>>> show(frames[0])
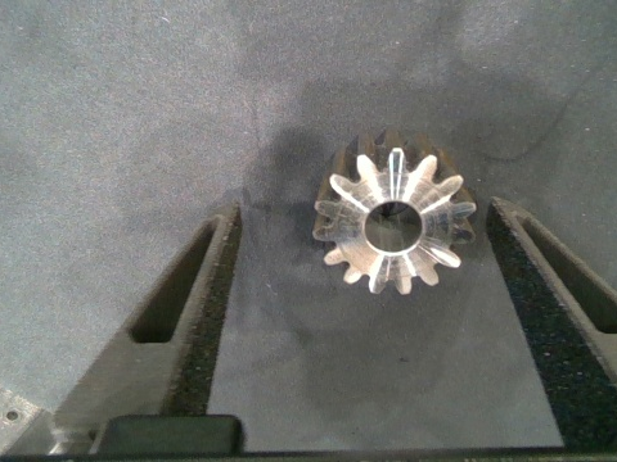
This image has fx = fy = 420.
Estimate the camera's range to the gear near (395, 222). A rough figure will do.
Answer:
4 inches
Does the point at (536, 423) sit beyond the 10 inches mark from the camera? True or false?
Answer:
false
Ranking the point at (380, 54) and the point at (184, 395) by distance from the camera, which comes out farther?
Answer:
the point at (380, 54)
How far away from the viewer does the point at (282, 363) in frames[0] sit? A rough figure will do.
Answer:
7 inches
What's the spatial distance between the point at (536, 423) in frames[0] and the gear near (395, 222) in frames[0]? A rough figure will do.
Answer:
5 inches
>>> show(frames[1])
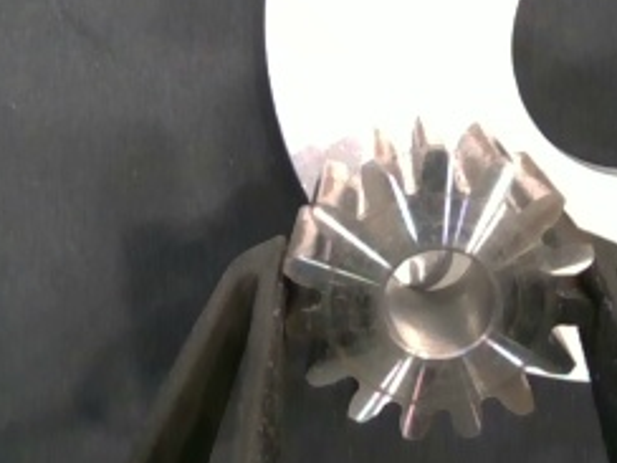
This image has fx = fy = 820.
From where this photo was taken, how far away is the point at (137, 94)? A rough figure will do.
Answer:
6 inches
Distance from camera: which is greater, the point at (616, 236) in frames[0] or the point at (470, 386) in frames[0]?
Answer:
the point at (470, 386) in frames[0]
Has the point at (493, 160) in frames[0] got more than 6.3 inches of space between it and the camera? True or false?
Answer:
false
